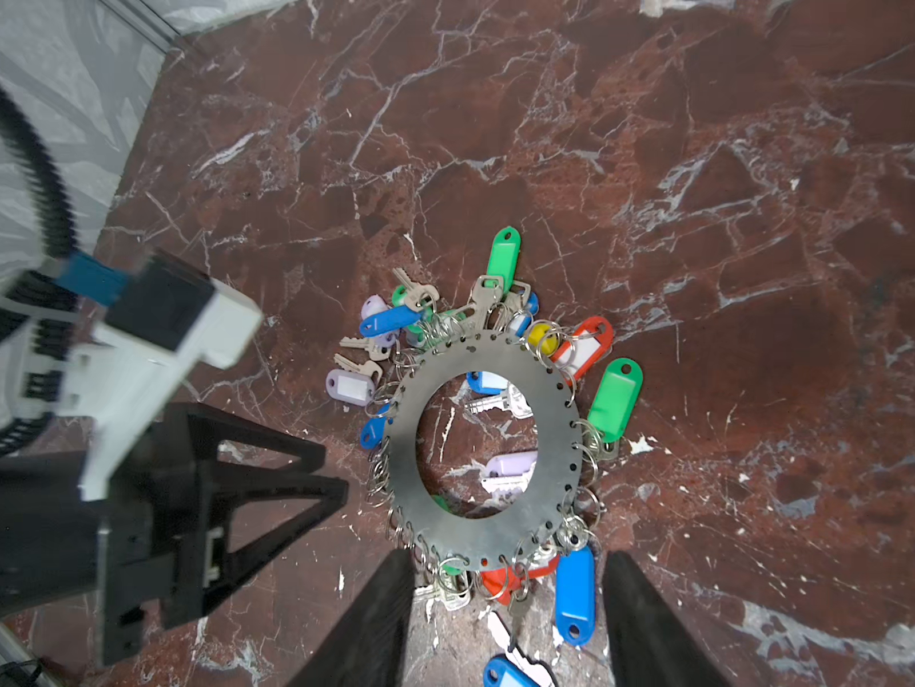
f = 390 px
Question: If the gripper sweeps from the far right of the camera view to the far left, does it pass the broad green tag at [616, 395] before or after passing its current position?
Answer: before

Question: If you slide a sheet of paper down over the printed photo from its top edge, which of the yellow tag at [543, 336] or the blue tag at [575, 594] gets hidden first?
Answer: the yellow tag

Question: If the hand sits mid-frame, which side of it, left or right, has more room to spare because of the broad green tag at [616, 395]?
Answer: left

